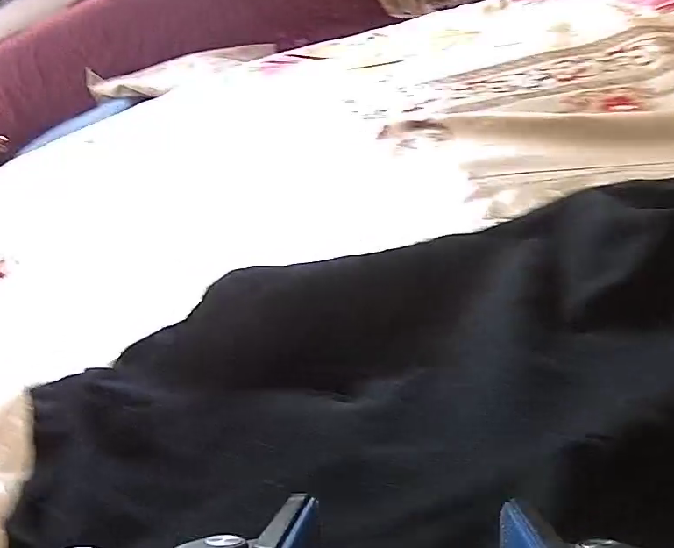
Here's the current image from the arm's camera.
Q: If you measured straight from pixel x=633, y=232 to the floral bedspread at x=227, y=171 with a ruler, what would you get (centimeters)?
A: The straight-line distance between pixel x=633, y=232 and the floral bedspread at x=227, y=171 is 44.2 cm.
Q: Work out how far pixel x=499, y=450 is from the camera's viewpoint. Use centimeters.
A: In camera coordinates, pixel x=499, y=450 has a depth of 23.8 cm.
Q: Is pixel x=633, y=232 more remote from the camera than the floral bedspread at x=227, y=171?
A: No.
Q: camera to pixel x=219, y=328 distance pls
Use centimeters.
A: Measured from the camera, pixel x=219, y=328 is 36.4 cm away.
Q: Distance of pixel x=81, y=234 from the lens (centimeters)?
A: In camera coordinates, pixel x=81, y=234 has a depth of 65.3 cm.
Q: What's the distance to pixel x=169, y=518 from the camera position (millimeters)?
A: Pixel x=169, y=518 lies at roughly 254 mm from the camera.
